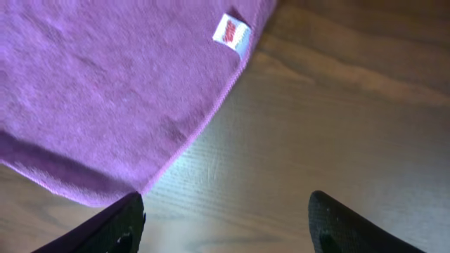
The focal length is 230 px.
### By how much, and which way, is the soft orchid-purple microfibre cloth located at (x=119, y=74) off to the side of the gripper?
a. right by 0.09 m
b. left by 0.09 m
b.

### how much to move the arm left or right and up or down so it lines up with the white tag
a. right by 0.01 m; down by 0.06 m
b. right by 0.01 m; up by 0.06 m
b.

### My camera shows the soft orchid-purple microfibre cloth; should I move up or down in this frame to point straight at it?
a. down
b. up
b.

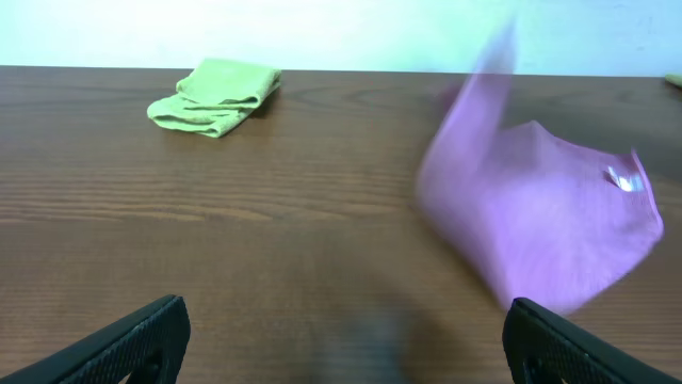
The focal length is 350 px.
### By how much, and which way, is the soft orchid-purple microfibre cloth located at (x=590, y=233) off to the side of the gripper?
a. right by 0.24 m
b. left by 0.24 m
a.

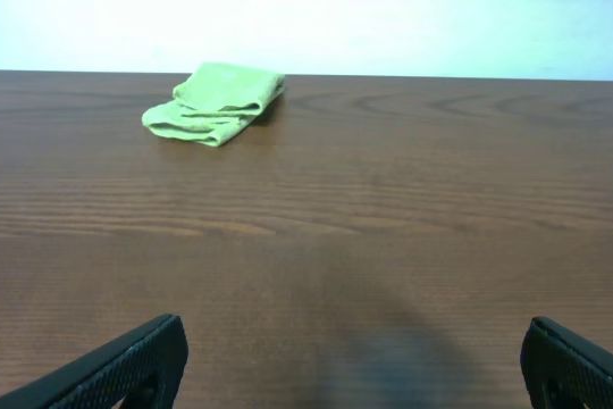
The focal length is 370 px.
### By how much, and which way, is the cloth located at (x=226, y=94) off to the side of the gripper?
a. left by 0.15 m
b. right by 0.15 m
a.

